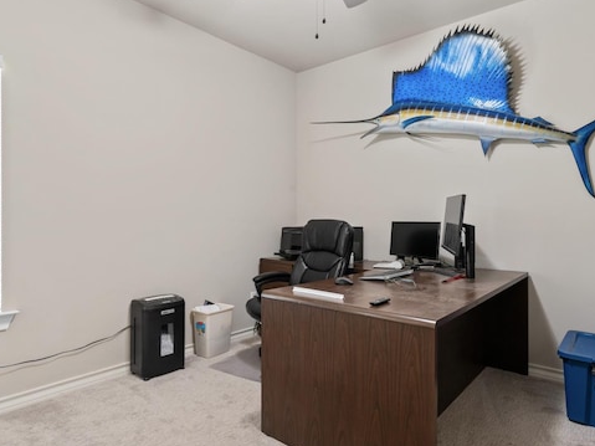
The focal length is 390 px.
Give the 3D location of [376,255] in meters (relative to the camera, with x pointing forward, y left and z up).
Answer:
(3.78, -0.77, -0.32)

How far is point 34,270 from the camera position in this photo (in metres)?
2.40

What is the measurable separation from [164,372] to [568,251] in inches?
121

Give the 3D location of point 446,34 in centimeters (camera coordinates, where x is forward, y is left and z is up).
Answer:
(335, -126, 160)

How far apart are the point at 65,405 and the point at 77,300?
0.67m

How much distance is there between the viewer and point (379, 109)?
12.2ft

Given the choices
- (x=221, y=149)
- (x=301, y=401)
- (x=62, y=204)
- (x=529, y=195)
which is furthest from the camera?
(x=221, y=149)

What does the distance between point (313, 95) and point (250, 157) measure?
1.06m

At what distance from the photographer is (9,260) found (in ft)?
7.52

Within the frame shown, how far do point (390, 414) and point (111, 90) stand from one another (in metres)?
2.75

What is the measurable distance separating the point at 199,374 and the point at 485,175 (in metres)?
2.73

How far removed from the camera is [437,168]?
11.2ft

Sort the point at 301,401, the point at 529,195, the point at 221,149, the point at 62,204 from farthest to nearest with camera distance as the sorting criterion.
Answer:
1. the point at 221,149
2. the point at 529,195
3. the point at 62,204
4. the point at 301,401

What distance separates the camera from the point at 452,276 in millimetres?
2601

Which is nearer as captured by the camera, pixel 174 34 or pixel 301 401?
pixel 301 401

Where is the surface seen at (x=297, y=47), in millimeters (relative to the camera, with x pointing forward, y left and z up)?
(3780, 5, 1701)

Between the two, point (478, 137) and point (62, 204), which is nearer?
point (62, 204)

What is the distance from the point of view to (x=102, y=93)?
274cm

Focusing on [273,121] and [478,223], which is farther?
[273,121]

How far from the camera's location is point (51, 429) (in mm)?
2072

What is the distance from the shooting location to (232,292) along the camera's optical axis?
12.1 feet

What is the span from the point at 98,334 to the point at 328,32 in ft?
10.2

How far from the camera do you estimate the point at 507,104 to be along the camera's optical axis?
10.0 ft
